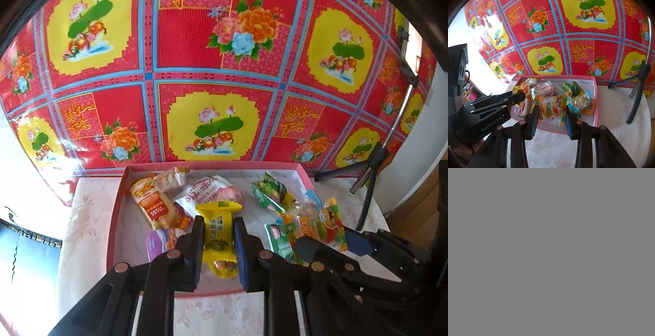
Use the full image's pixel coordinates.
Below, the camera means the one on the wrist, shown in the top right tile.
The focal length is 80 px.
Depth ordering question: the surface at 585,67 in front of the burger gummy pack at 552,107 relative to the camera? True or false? false
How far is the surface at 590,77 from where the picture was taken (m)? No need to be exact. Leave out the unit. 0.22
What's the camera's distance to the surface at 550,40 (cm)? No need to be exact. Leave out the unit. 18
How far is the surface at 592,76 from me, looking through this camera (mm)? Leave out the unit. 218
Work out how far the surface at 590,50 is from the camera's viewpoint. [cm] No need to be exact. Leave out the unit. 16
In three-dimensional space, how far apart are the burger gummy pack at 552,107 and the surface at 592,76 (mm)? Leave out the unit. 174
